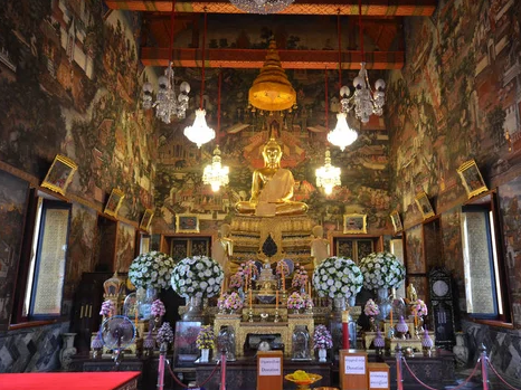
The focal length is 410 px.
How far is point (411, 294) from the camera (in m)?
6.596
